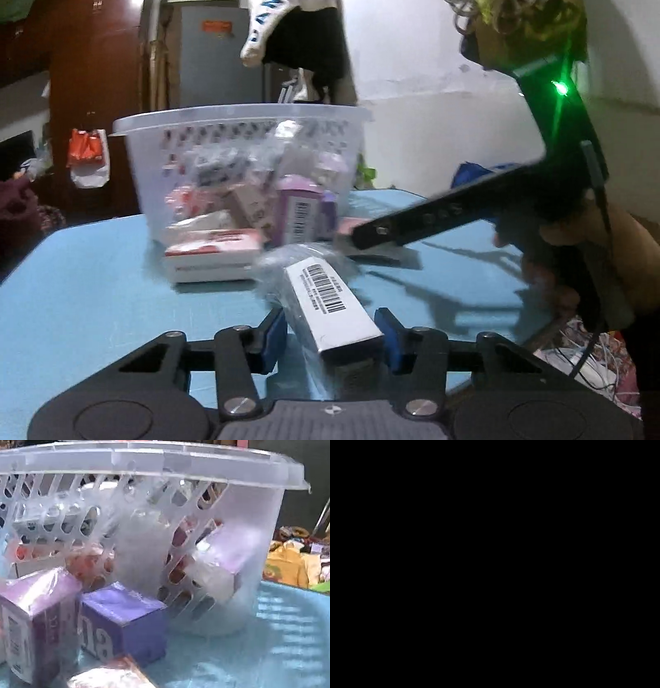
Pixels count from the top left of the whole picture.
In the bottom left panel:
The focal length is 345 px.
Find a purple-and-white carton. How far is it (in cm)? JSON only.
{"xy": [37, 623], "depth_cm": 16.6}
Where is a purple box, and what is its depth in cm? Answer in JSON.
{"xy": [123, 627], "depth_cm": 19.1}
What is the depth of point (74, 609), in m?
0.19
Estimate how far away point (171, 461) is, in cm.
17.7
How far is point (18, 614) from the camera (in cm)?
16.6
